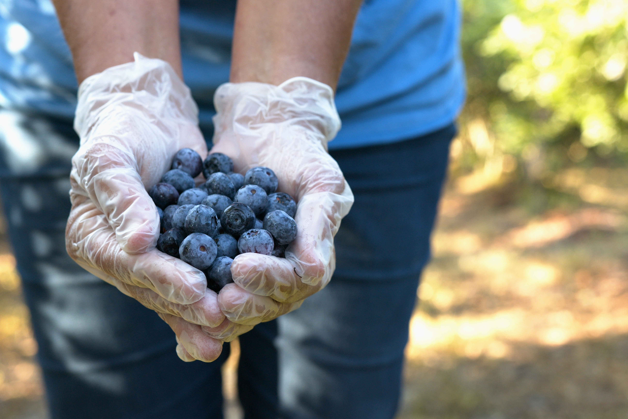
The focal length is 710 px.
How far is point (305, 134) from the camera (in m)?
0.417
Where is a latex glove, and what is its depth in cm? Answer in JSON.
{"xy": [121, 199], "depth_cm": 35.0}
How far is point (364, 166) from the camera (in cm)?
48.0
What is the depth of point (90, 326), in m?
0.461
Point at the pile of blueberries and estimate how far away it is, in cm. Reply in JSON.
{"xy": [221, 214], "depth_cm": 36.4}
